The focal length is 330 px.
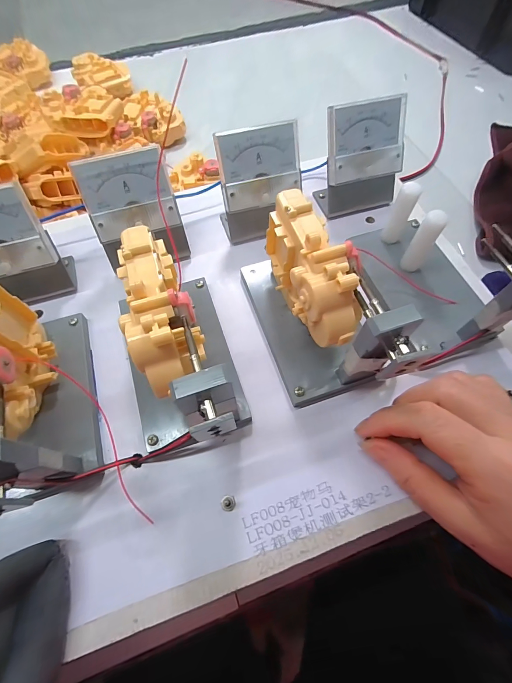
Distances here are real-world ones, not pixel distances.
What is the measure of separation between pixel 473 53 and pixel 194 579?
83.3 cm

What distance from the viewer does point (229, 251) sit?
0.944 feet

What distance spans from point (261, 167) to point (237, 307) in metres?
0.112

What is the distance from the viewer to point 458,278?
10.37 inches

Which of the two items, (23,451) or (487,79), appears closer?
(23,451)

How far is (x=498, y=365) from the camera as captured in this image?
9.43 inches

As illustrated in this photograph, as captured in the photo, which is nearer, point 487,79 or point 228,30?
point 487,79

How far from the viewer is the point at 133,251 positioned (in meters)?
0.185

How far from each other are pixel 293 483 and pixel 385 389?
0.091m

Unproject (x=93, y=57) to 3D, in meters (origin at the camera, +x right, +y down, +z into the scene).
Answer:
(-0.249, -0.435, 0.503)

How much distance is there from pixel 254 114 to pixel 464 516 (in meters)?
0.547

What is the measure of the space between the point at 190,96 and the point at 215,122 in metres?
0.079

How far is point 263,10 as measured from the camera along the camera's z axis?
0.663m

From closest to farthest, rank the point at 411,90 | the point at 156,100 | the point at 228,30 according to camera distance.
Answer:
the point at 156,100, the point at 411,90, the point at 228,30

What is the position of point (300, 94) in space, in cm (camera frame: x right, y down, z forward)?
(7.0, -38.9, 51.7)

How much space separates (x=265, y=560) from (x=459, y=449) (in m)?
0.121

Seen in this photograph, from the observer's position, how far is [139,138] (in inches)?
17.02

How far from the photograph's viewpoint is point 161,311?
0.553 feet

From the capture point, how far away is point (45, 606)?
163 millimetres

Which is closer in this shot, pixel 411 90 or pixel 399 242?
pixel 399 242

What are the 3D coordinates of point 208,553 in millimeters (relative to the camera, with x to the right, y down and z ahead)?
(-27, 120, 186)

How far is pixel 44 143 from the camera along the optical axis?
0.348 metres

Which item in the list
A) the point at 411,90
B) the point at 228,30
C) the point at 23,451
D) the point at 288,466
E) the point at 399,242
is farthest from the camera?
the point at 228,30
